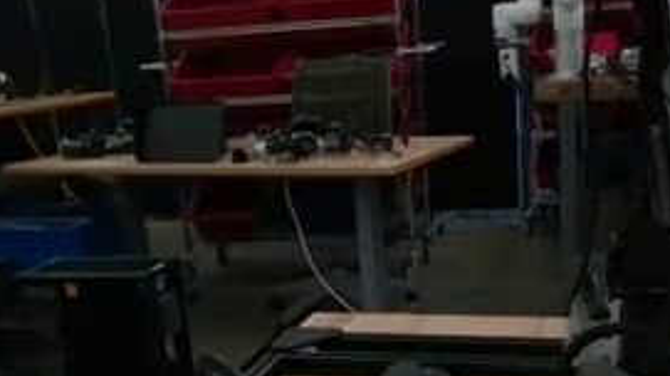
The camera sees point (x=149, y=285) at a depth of 248 centimetres.
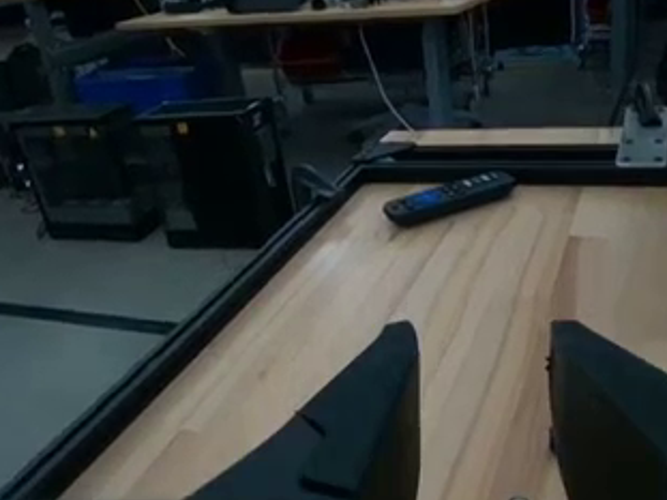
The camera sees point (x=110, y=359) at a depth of 215 centimetres.
